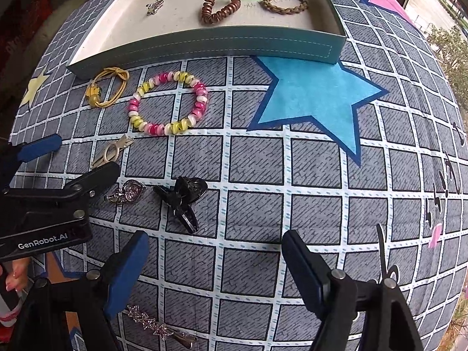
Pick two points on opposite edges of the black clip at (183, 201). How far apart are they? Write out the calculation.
True size ≈ 3.0 cm
Endpoints: (172, 211), (206, 183)
Size in pixels = √((206 - 172)² + (211 - 183)²) = 44 px
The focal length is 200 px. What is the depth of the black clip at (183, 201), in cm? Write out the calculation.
Depth = focal length · true size / size in pixels = 200 · 3.0 / 44 = 13.6 cm
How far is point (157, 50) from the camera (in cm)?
15.2
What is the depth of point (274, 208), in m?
0.13
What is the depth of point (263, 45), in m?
0.13
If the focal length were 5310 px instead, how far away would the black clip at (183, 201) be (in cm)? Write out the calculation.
Depth = focal length · true size / size in pixels = 5310 · 3.0 / 44 = 362.0 cm
